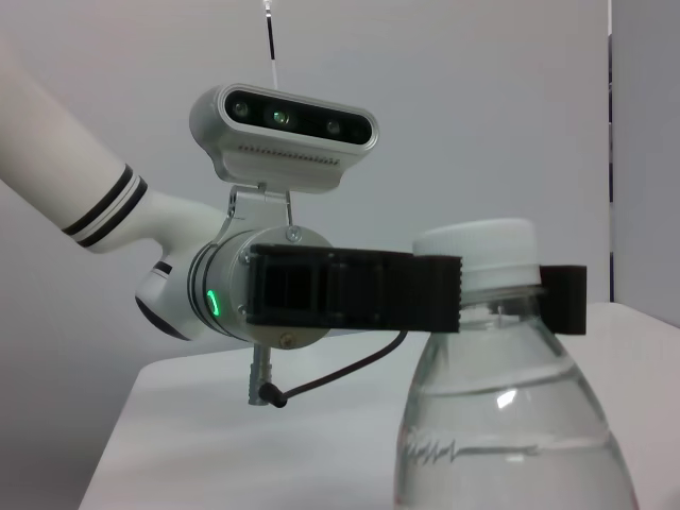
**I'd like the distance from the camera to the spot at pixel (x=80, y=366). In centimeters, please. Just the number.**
75.6

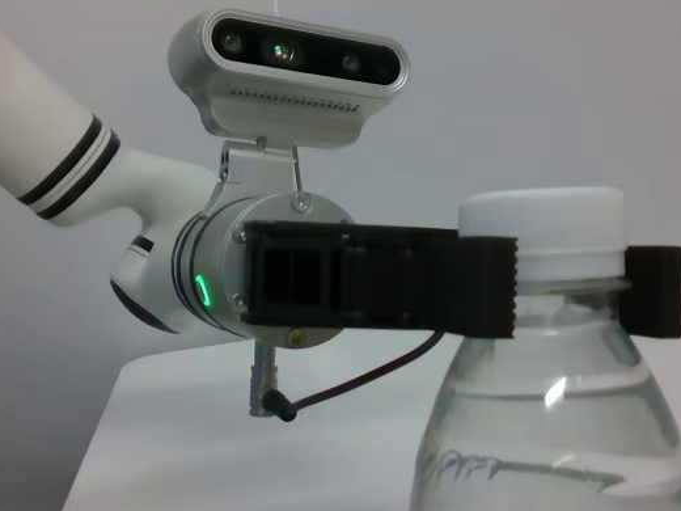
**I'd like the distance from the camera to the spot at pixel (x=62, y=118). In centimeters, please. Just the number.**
36.4

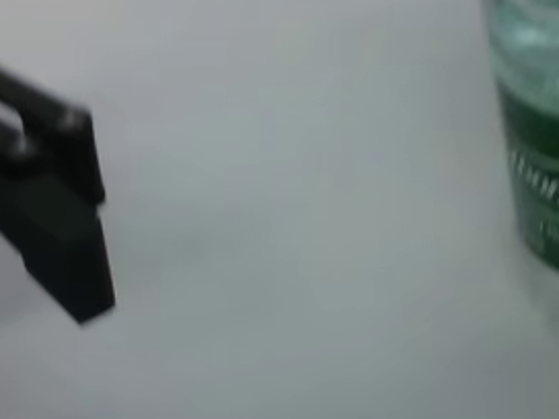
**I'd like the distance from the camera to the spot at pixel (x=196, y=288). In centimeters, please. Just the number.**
36.1

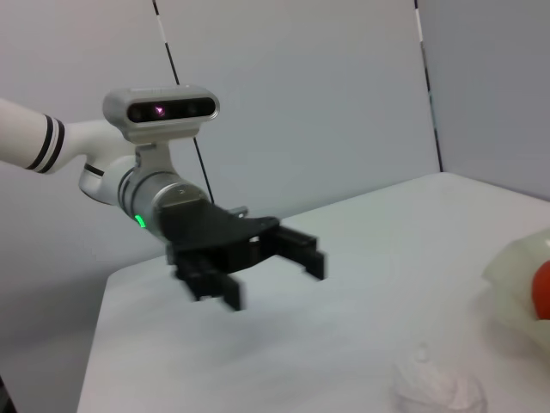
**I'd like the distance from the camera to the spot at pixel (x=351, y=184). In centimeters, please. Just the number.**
89.9

